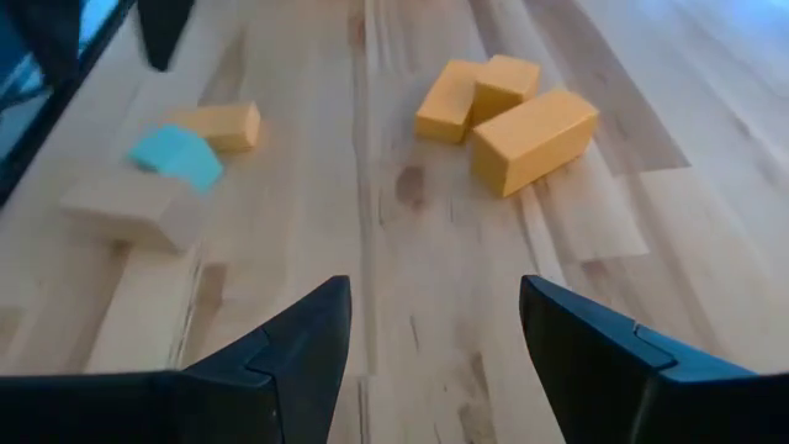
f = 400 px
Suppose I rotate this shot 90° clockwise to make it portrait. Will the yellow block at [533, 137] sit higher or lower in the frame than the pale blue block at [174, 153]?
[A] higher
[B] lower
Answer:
[B] lower
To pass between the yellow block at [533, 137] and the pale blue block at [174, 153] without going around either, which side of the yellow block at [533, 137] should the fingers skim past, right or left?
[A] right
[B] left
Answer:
[B] left
